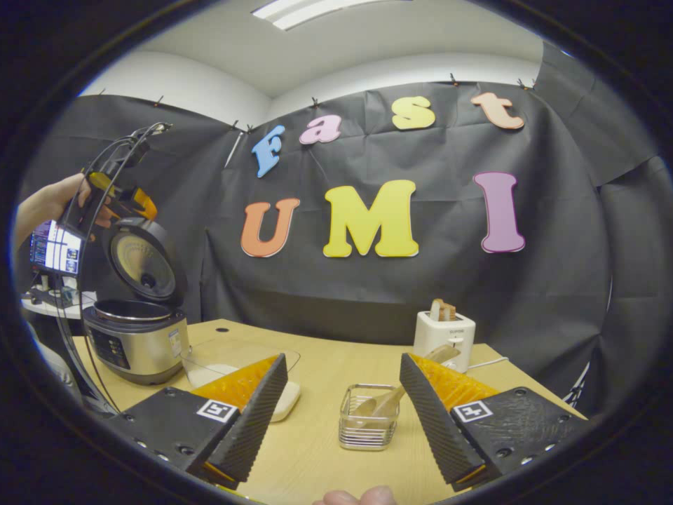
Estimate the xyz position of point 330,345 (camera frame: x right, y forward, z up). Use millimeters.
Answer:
(-21, 731, -358)

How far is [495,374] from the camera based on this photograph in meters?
0.400

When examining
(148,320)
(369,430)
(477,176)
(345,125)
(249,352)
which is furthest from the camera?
(345,125)

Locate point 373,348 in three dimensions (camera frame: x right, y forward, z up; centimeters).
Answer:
(12.3, 69.5, -35.9)

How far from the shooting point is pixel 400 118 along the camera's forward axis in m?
0.844

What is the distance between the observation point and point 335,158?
0.950 m

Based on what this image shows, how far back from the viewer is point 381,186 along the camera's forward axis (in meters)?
0.814

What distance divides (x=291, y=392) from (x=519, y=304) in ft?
2.344

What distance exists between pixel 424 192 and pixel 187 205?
117.9 cm

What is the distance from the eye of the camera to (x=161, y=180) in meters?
0.947

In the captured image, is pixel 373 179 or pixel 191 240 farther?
pixel 191 240

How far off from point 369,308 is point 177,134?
1582 mm

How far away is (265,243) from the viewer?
1.016 meters

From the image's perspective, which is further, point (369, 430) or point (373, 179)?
point (373, 179)

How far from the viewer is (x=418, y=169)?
0.763m

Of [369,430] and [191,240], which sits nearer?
[369,430]

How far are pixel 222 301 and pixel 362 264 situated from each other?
783 millimetres

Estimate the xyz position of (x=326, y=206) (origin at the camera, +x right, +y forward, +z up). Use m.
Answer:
(-0.040, 0.914, 0.212)

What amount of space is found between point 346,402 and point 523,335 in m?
0.660

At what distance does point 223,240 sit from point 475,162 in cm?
120.7

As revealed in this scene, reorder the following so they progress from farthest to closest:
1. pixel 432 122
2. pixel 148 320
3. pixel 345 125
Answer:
pixel 345 125 > pixel 432 122 > pixel 148 320

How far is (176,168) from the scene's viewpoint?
0.997 m

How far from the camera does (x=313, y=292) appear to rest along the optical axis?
0.854m
